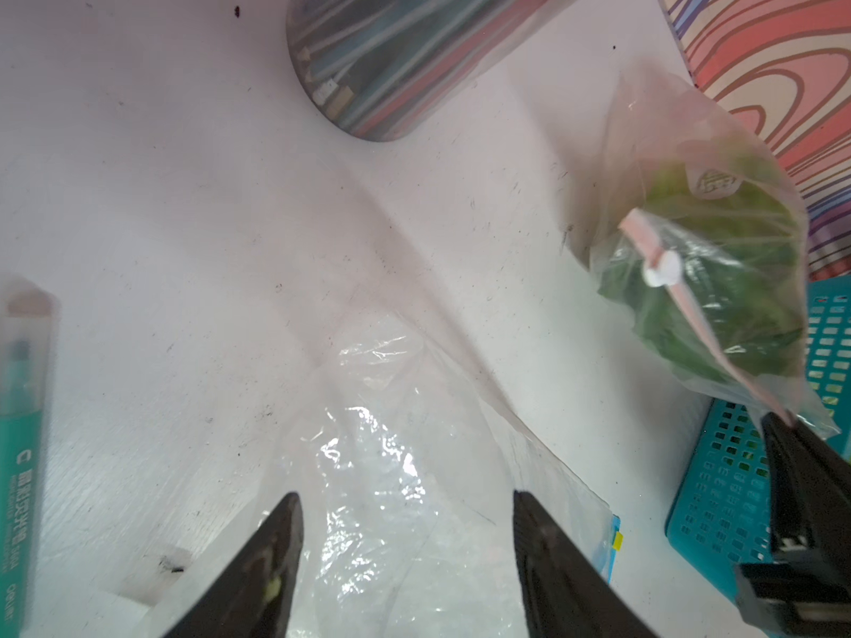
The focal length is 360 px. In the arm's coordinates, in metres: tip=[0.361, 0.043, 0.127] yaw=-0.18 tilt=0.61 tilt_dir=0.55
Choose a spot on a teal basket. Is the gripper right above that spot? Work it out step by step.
Teal basket: pixel (721, 497)
Spot straight below the gripper: (311, 399)
Offset right in the image ≈ 0.368 m
Offset up in the image ≈ -0.129 m
Image right, in the arm's axes = (cos(yaw), sin(yaw)) = (cos(-0.18), sin(-0.18)) = (0.984, -0.179)
Image up, in the arm's axes = (-sin(yaw), cos(yaw)) = (0.179, 0.984)
Move = offset right × image right + offset up × image up = 0.368 × (0.984, -0.179) + (-0.129) × (0.179, 0.984) = (0.339, -0.193) m
New position = tip + move = (0.361, 0.043) + (0.339, -0.193) = (0.700, -0.150) m
Distance to move = √(0.339² + (-0.193)²) = 0.390 m
Lined up (within 0.02 m)? 0.390 ≥ 0.02, so no
